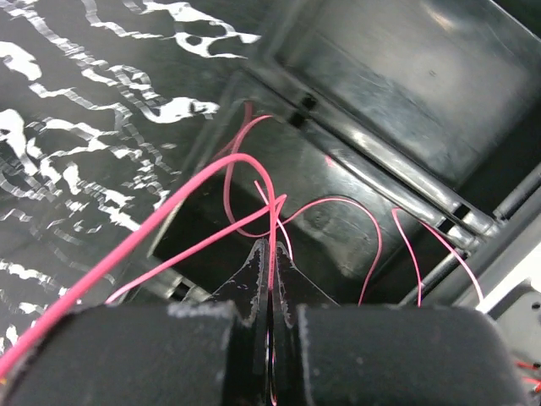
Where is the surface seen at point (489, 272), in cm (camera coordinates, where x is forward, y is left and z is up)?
(26.5, -17.4, -5.3)

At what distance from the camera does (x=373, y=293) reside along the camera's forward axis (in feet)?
0.844

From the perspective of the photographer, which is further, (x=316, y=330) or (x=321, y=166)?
(x=321, y=166)

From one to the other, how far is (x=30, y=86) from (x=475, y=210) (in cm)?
30.2

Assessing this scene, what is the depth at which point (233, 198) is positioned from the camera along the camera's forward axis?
0.248 m

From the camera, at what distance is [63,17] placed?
223mm

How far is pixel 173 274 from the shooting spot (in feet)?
0.613

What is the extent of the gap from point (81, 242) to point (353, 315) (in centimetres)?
30.0

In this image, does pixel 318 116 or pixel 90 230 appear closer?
pixel 318 116

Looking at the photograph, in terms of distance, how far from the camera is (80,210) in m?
0.269

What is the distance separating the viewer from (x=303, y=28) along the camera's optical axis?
211mm

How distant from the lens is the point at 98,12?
0.220 m

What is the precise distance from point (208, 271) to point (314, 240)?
0.287 ft

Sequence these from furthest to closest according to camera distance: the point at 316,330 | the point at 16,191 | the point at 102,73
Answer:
the point at 16,191 > the point at 102,73 > the point at 316,330

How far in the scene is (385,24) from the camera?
0.205 m

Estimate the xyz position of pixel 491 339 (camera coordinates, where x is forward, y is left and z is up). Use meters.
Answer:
(0.032, -0.021, -0.013)

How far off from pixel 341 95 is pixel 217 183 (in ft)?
0.353

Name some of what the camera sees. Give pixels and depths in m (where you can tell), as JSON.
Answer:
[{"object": "tray", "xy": [380, 111], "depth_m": 0.221}, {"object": "red cable", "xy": [272, 217]}]
